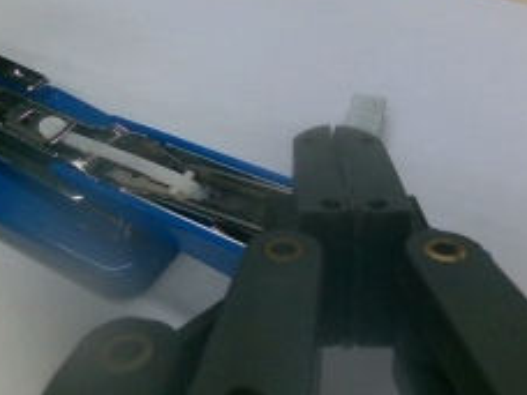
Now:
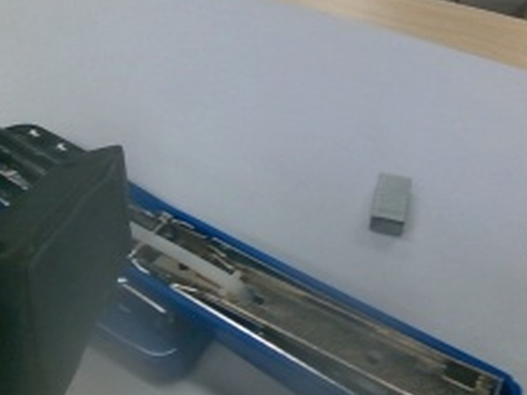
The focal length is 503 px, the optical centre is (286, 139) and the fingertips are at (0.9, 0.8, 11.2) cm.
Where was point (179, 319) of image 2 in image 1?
[136, 232]
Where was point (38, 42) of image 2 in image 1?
out of view
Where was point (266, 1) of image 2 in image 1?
out of view
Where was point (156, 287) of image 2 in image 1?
[109, 195]
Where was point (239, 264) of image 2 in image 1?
[196, 166]
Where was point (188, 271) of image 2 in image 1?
[140, 178]
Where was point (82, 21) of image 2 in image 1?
out of view
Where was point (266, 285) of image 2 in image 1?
[224, 182]
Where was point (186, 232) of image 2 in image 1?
[141, 142]
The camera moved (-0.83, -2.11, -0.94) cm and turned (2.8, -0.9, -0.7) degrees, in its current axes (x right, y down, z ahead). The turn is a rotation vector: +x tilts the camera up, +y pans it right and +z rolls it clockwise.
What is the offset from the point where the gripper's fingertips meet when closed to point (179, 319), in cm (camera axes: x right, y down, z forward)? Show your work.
In image 1: (136, 232)
Lens distortion: small
With the camera's turn undone = (136, 232) rotated by (-2.8, 0.9, 0.7) degrees = (142, 255)
Disparity in y = 255 - 319 = -64 px
Pixels from centre = 255 - 139 = 116 px
Depth = (focal length * move down - pixels from centre * move ahead) / disparity = (503 * (-2.11) - 116 * (-0.94)) / (-64) = (-1061.33 - (-109.04)) / (-64) = -952.29 / (-64) = 14.9 cm
Right of the camera = (x - centre x) * depth / focal length = (179 - 286) * 14.9 / 503 = -3.2 cm
Down from the camera = (y - centre y) * depth / focal length = (319 - 139) * 14.9 / 503 = 5.3 cm
From the fingertips = (right, down, depth) - fingertips = (-3.2, 5.3, 14.9) - (0.9, 0.8, 11.2) = (-4.1, 4.5, 3.7) cm
Between the fingers? no
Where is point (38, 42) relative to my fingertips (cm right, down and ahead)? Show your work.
In image 1: out of view, so can't triangulate
Estimated depth: about 30.1 cm
Right of the camera: about -15.0 cm
Down from the camera: about -5.9 cm
From the fingertips = (right, down, depth) - fingertips = (-15.0, -5.9, 30.1) - (0.9, 0.8, 11.2) = (-15.9, -6.7, 18.9) cm
Between the fingers? no
